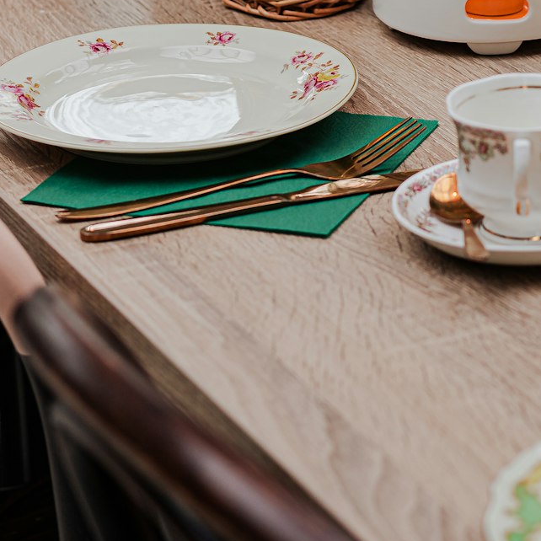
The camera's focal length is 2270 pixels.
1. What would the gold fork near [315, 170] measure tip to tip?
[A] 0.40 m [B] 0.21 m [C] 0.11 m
B
